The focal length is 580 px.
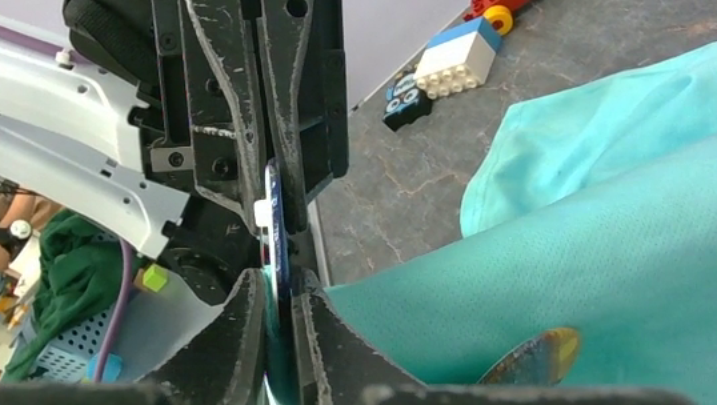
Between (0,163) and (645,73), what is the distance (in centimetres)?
45.1

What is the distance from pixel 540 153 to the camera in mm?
421

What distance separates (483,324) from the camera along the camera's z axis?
0.204 meters

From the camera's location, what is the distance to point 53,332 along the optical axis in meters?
0.708

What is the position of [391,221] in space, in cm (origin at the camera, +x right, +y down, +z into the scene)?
(2.7, 1.8, 52.1)

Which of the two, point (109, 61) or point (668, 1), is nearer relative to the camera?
point (109, 61)

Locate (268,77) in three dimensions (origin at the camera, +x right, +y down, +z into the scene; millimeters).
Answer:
(-28, -38, 173)

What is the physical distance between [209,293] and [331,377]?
16.12 inches

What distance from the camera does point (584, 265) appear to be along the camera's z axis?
0.211 m

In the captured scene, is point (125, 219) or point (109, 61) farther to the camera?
point (125, 219)

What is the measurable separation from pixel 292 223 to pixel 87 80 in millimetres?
243

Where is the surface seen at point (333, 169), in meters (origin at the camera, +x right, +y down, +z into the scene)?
(-0.010, -0.013, 0.229)

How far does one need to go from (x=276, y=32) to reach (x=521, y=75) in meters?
0.377

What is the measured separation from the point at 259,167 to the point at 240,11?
58 millimetres

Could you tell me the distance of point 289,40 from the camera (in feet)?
0.593

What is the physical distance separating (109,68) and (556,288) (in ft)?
0.849

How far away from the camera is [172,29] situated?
0.207m

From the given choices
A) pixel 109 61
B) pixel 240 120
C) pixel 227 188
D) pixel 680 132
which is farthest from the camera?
pixel 680 132

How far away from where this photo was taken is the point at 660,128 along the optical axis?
35.2 centimetres

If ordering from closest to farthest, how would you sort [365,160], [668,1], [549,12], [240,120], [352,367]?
[352,367] < [240,120] < [668,1] < [549,12] < [365,160]

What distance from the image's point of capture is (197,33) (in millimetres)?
179

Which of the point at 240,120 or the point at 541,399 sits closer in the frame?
the point at 541,399

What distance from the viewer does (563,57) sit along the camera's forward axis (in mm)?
491
